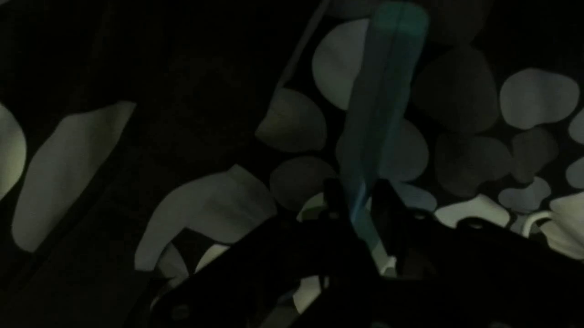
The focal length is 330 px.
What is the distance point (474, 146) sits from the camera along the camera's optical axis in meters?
0.218

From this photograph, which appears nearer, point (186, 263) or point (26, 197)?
point (26, 197)

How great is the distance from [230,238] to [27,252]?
0.123 meters

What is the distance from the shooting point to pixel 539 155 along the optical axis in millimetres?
226

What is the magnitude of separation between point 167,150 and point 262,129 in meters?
0.063

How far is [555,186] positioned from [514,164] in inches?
1.64

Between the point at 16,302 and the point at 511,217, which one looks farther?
the point at 511,217

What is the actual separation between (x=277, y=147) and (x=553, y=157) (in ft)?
0.615

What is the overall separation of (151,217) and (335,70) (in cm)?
13.1

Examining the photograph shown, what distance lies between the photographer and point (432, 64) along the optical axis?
192 millimetres

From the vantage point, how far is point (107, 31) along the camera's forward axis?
153mm

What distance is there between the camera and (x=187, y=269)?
272 millimetres

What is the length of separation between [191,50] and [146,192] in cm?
7.6

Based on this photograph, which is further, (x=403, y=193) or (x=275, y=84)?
(x=403, y=193)

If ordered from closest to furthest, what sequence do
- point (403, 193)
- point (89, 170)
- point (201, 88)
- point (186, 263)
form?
point (201, 88)
point (89, 170)
point (403, 193)
point (186, 263)

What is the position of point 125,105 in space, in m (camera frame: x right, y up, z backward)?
(-0.086, 0.031, -0.173)

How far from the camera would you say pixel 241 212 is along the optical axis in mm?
244

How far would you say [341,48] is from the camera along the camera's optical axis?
186mm

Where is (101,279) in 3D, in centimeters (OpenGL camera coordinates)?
(-11.0, -6.6, -19.1)

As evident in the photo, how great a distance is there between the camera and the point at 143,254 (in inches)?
7.51

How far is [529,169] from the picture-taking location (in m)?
0.231

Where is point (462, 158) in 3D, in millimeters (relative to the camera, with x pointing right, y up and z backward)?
(112, 4, -223)

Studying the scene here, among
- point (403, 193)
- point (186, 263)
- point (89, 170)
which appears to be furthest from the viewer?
point (186, 263)
